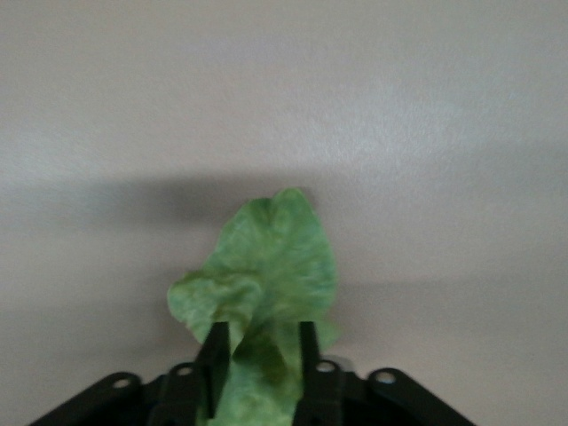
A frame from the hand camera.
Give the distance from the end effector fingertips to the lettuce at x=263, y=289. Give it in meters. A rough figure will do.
About 0.02 m straight-line.

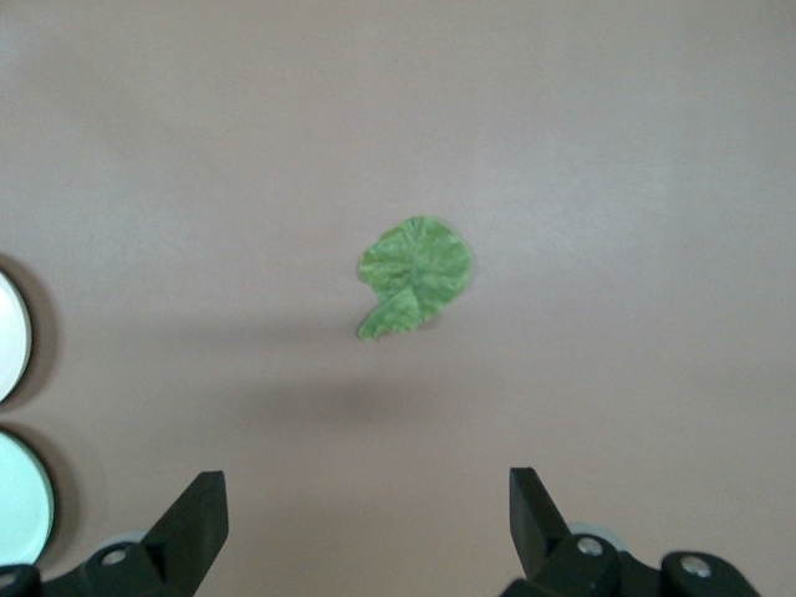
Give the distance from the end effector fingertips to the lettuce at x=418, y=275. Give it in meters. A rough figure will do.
About 0.36 m straight-line.

